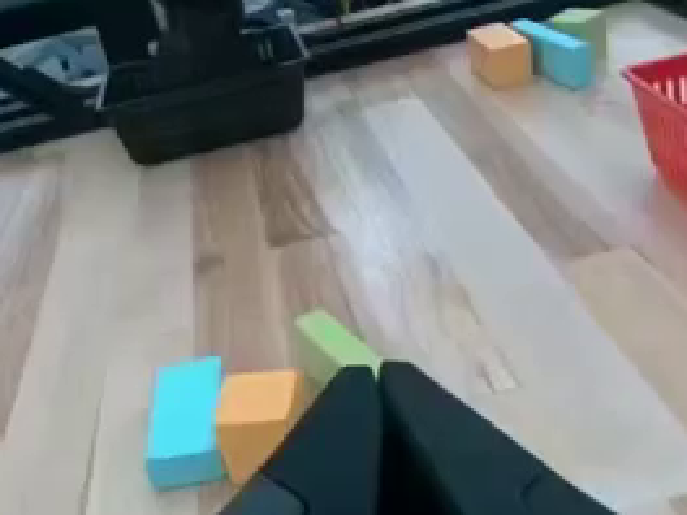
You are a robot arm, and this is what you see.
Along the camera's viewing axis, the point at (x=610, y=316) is 0.361 metres out.
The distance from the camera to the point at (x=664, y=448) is 0.293 metres.
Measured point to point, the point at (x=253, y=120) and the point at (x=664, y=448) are 0.385 metres apart.
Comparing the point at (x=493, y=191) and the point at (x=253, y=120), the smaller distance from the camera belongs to the point at (x=493, y=191).
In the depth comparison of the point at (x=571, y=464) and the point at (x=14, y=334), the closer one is the point at (x=571, y=464).
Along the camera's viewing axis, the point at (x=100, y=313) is 0.441 metres out.
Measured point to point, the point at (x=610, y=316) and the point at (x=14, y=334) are 0.298 metres apart.
